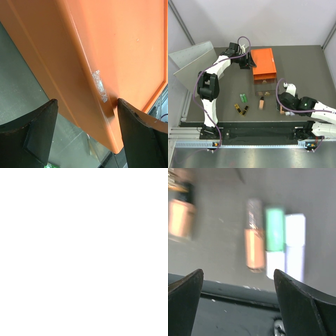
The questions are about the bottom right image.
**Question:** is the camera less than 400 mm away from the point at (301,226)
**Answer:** Yes

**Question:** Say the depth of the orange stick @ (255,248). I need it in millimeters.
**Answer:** 223 mm from the camera.

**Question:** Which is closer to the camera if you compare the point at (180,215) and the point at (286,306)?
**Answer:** That would be the point at (286,306).

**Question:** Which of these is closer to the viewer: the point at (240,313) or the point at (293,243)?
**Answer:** The point at (293,243) is nearer.

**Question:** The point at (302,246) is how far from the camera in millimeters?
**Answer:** 221 mm or so.

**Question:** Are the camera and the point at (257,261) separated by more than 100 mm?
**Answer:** Yes

